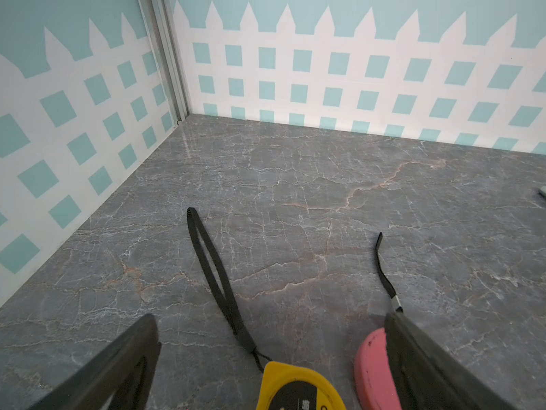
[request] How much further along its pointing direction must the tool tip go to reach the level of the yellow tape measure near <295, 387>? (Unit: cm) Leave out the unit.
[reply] 1.1
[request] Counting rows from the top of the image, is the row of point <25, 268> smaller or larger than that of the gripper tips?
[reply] smaller
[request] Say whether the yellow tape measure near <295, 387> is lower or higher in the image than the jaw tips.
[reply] lower
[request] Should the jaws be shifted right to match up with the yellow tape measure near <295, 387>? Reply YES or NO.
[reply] YES
